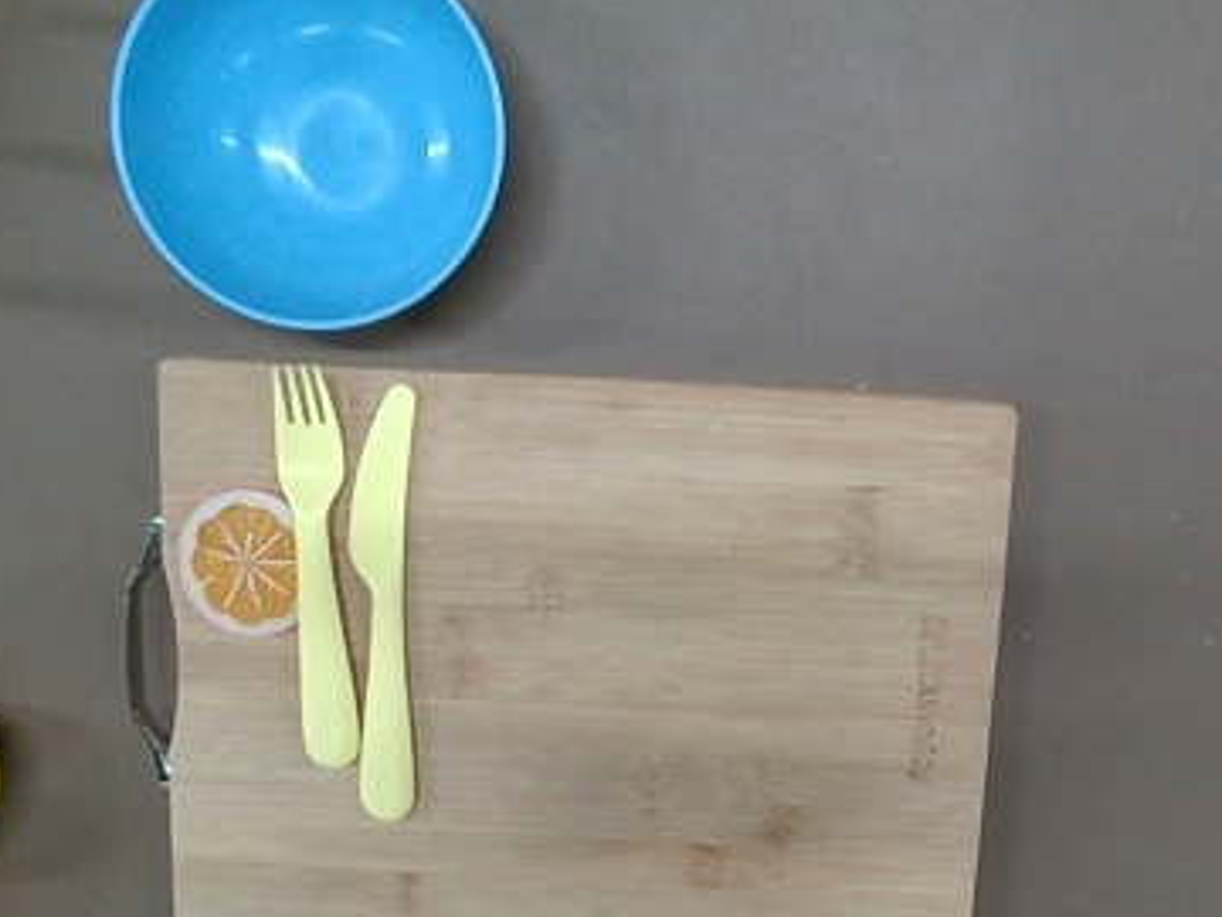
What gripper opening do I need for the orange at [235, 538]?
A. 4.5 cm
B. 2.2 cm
A. 4.5 cm
